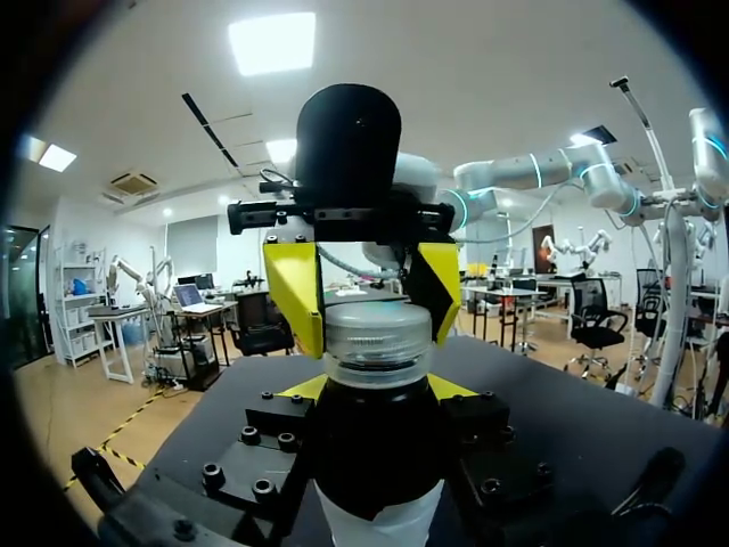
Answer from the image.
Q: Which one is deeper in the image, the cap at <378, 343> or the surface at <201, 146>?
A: surface at <201, 146>
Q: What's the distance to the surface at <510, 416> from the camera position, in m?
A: 0.27
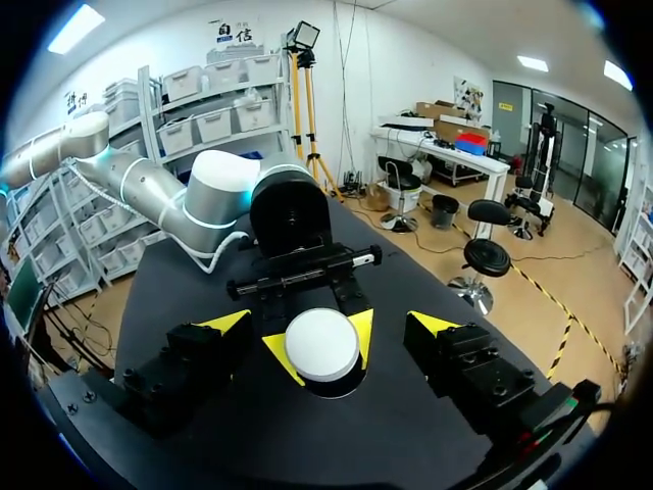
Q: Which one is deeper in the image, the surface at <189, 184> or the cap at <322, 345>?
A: surface at <189, 184>
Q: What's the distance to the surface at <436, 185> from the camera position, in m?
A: 2.80
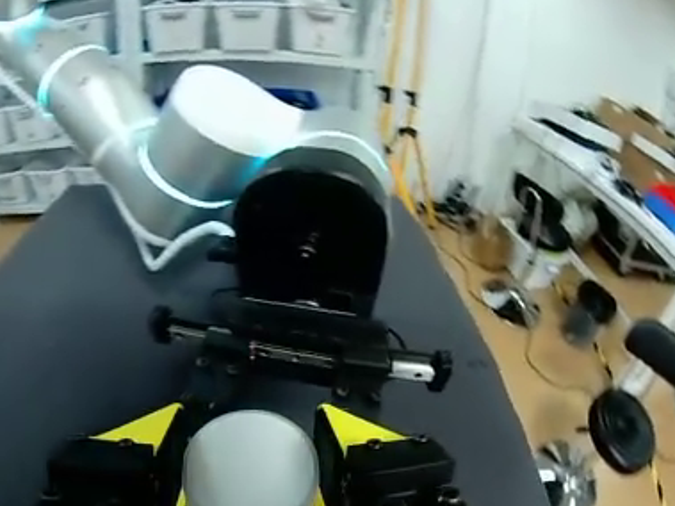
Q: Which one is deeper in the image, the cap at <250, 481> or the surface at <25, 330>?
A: surface at <25, 330>
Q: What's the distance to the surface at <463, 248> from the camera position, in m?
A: 2.24
